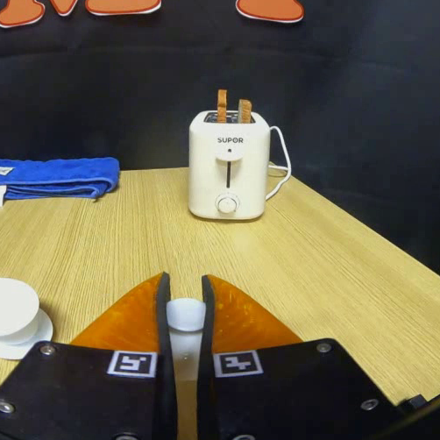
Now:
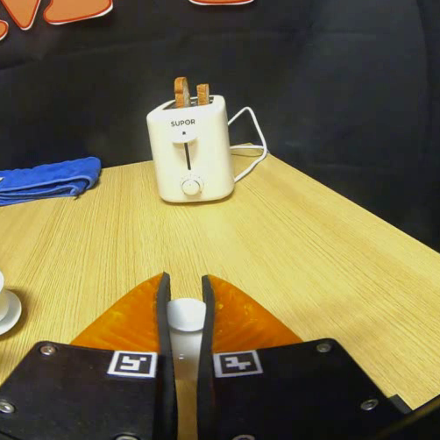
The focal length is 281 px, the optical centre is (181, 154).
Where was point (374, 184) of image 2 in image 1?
[385, 213]
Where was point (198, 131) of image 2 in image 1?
[244, 150]
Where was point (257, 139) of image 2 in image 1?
[281, 160]
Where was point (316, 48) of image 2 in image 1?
[351, 76]
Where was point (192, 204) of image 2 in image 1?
[223, 221]
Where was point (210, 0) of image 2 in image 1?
[259, 14]
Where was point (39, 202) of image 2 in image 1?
[55, 201]
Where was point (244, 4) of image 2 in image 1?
[290, 23]
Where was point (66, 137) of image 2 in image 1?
[87, 134]
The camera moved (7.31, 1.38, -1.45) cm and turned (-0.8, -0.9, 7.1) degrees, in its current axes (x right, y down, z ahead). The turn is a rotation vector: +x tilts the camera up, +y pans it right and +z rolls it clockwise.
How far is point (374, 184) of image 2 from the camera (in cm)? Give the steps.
In image 1: (385, 213)
Lens distortion: too large to triangulate
Depth ≈ 60.7 cm
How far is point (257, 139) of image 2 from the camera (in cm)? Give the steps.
In image 1: (281, 160)
Lens distortion: too large to triangulate
Depth ≈ 74.6 cm
